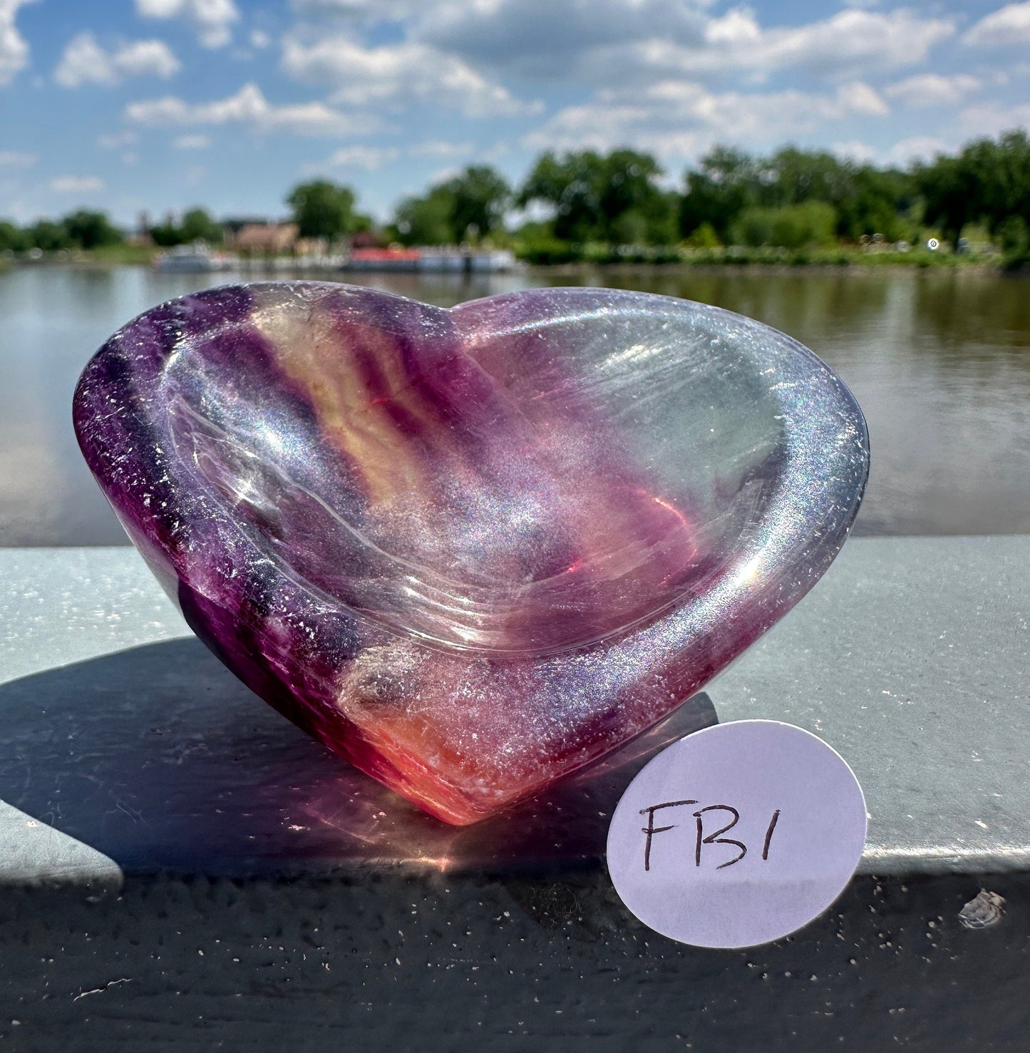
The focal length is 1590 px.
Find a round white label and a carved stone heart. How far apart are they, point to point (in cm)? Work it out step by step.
Round white label: at (736, 834), depth ≈ 15.3 cm
Carved stone heart: at (473, 510), depth ≈ 16.1 cm
Gap across the image ≈ 4.0 cm
Depth gap = 16.1 − 15.3 = 0.8 cm
Distance = √(gap across the image² + depth gap²) = √(4.0² + 0.8²) = 4.1 cm
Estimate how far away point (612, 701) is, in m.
0.152
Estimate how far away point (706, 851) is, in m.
0.153
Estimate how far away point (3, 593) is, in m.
0.164
